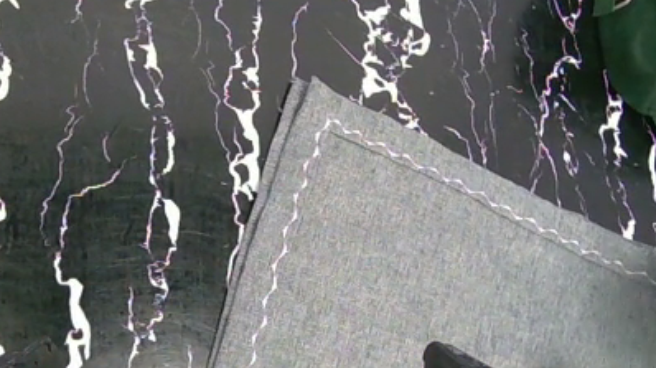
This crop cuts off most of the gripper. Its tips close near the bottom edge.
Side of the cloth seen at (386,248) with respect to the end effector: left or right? right
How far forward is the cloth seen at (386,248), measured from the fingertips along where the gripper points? 211 mm
